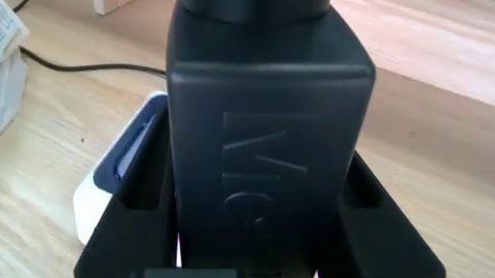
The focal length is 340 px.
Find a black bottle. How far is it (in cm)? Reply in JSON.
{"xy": [271, 70], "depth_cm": 5.7}
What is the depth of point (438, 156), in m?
0.365
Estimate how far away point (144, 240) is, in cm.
7.3
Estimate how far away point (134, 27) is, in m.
0.476
